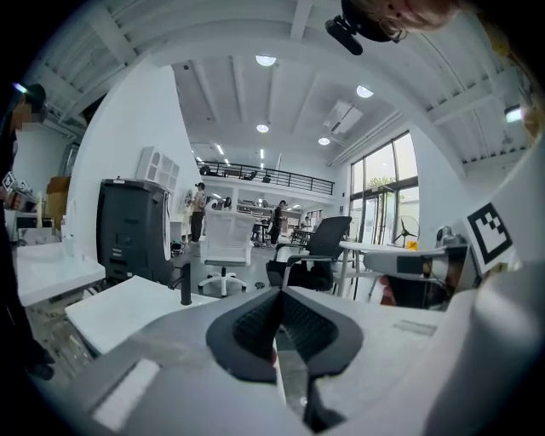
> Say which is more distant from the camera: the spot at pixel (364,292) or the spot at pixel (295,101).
the spot at pixel (295,101)
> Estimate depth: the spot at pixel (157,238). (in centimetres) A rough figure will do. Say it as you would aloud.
ninety-six centimetres
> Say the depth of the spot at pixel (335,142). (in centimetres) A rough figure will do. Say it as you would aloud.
five hundred fourteen centimetres
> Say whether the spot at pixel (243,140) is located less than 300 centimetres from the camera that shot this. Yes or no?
no
